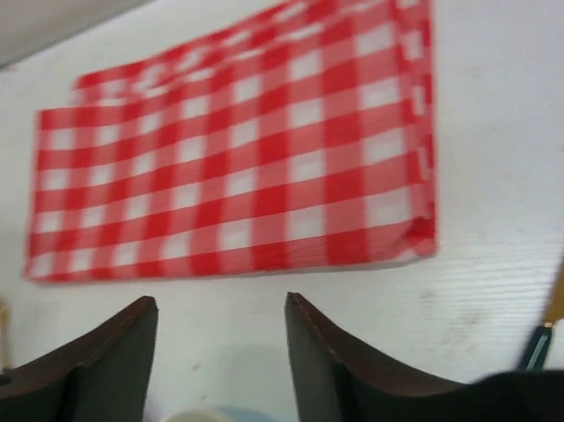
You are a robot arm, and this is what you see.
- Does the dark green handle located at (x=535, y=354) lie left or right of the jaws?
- Easy: right.
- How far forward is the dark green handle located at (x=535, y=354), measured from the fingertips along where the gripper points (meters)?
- Still 0.029 m.
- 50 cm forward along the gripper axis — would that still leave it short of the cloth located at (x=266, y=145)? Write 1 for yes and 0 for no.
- 0
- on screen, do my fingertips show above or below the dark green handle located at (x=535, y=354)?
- The fingertips appear above the dark green handle located at (x=535, y=354) in the picture.
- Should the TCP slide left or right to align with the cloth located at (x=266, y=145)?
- Hmm, right.
